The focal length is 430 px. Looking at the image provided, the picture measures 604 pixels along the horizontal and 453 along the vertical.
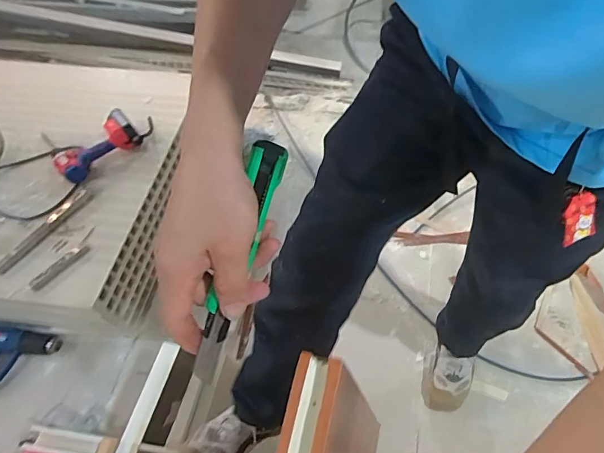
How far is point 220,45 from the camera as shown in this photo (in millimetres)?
318

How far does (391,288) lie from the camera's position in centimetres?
127.8

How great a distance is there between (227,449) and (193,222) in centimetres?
63.3

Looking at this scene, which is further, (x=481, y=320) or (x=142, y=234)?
(x=142, y=234)

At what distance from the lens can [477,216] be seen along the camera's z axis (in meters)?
0.659

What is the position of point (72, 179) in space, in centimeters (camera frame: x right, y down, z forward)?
(-62.7, -13.2, 131.9)

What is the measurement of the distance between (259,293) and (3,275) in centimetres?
109.4

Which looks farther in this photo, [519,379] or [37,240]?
[37,240]

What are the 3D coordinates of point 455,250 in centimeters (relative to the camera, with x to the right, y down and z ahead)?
(48.1, 7.4, 128.6)

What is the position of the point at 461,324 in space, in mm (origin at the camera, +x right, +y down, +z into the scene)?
(339, 208, 873)

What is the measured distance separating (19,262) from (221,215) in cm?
114.2

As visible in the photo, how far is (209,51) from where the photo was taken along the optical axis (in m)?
0.318

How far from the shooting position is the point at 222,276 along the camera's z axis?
32.0 cm

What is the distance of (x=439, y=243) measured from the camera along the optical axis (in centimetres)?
132.0

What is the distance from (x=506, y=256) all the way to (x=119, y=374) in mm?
1106

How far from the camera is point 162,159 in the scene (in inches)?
53.72

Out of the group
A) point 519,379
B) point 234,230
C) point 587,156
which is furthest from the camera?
point 519,379

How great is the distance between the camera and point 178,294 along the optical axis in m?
0.320

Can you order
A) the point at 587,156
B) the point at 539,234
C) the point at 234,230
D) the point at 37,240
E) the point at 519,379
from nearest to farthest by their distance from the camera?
the point at 234,230
the point at 587,156
the point at 539,234
the point at 519,379
the point at 37,240

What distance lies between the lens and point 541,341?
1116 millimetres

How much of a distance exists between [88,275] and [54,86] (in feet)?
3.803

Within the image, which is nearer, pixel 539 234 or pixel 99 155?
pixel 539 234

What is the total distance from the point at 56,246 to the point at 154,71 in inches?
40.21
